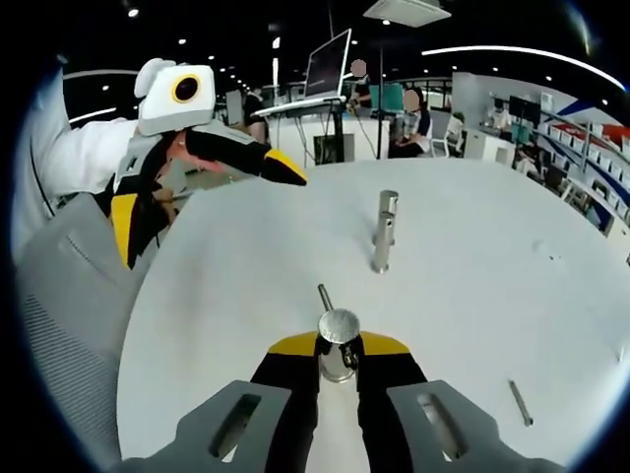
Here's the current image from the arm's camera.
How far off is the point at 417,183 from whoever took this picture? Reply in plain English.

The distance from the camera to the point at 417,183 is 39.4 centimetres.

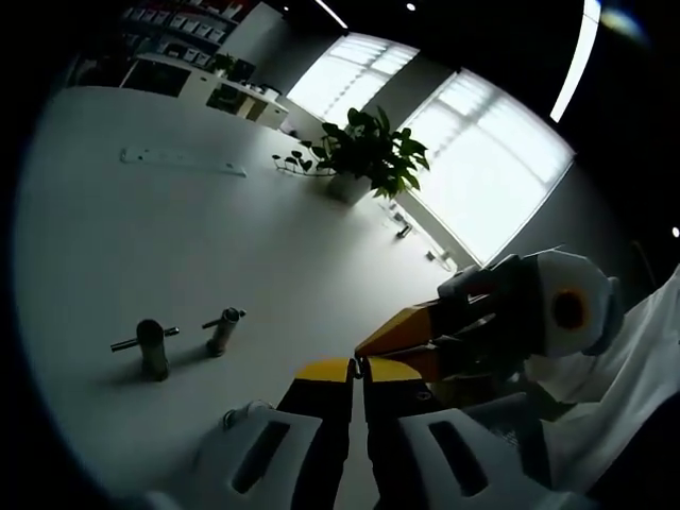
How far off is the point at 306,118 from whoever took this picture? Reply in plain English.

The distance from the camera to the point at 306,118 is 291.2 centimetres.

